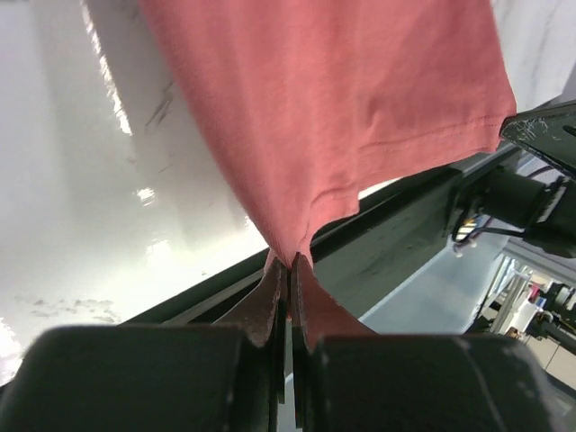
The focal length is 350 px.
Operator: For the surface at column 539, row 57 and the surface at column 35, row 98, how much farther from the camera is the first in cm?
Robot: around 30.3 cm
Operator: Quick one: the surface at column 22, row 160 or the surface at column 364, row 124, which is farther out from the camera?
Robot: the surface at column 364, row 124
Operator: 20 cm — is the surface at column 77, row 35 closer than that to the camera?
Robot: yep
Operator: The surface at column 166, row 279 closer than 8 cm to the lens?
Robot: nope
